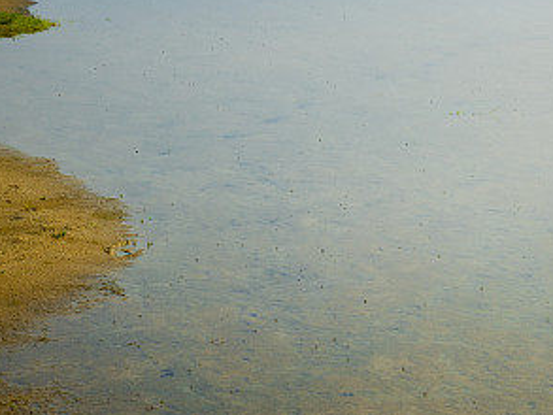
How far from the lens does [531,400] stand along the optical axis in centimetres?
482

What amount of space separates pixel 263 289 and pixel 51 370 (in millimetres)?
1157

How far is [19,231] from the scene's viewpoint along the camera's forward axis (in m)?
6.92

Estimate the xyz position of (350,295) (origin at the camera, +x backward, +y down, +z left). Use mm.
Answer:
(-5931, 402, -338)

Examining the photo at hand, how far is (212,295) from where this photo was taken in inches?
236

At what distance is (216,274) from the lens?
6.26 m

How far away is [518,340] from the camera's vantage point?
5.37m

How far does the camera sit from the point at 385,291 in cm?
595

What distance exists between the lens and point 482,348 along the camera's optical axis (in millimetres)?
5298

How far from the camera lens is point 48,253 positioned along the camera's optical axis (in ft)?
21.7

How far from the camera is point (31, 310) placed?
19.3 ft

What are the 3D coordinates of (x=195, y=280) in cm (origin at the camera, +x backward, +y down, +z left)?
(-620, 34, 38)

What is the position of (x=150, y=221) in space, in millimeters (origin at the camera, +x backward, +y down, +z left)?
(-7108, 77, 672)
